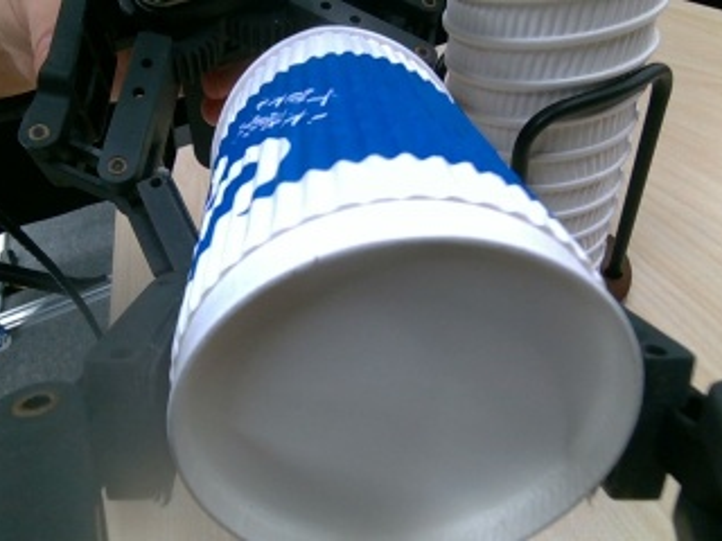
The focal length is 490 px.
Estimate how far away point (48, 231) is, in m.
1.69
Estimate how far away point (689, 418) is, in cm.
7.6
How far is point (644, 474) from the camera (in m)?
0.08
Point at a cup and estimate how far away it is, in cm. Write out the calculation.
Pixel: (407, 375)
Endpoints: (188, 282), (601, 282)
Size in the image = 601 - 188 = 413 px
Physical size ~ 5.4 cm
Distance = focal length * physical size / size in the image = 490 * 5.4 / 413 = 6.4 cm
